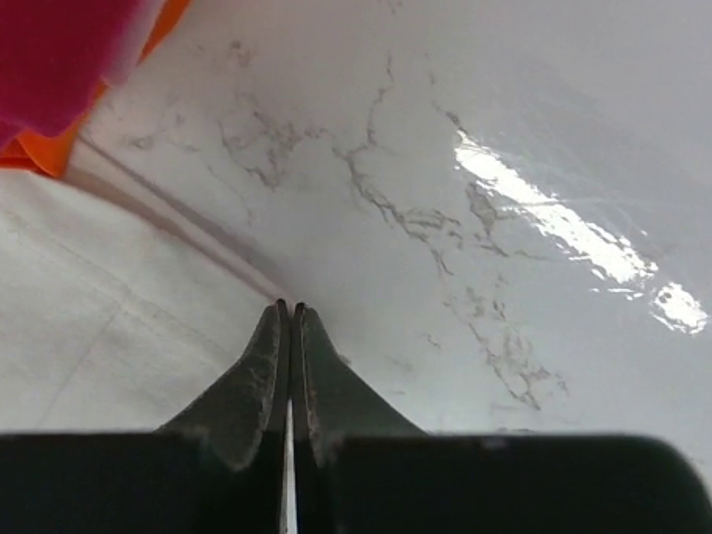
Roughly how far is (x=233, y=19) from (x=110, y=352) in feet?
0.310

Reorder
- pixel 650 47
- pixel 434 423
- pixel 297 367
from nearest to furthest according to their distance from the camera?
1. pixel 297 367
2. pixel 650 47
3. pixel 434 423

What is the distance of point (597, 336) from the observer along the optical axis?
157mm

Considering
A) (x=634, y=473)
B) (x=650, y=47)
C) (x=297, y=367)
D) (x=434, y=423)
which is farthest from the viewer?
(x=434, y=423)

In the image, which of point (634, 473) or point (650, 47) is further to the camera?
point (650, 47)

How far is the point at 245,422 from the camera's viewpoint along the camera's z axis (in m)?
0.081

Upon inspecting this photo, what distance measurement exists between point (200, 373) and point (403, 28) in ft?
0.337

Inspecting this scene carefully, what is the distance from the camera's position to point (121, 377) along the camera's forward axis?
166 mm

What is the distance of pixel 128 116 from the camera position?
0.148m

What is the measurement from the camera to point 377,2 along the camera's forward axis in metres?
0.140

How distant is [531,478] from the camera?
0.034 meters

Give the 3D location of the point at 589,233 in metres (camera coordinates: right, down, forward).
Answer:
(0.055, -0.008, 0.151)

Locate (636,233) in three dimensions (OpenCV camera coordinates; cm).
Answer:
(6.6, -0.8, 15.1)

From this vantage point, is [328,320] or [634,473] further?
[328,320]

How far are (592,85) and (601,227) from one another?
0.109 ft

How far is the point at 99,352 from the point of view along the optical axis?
165mm

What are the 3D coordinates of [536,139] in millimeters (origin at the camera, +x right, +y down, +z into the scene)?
(42, -30, 146)

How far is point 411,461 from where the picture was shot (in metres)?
0.034

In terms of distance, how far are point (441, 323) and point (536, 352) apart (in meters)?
0.025

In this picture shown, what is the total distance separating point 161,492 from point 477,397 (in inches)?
5.45

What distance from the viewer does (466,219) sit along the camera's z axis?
15.1cm

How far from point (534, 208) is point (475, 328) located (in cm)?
3.3
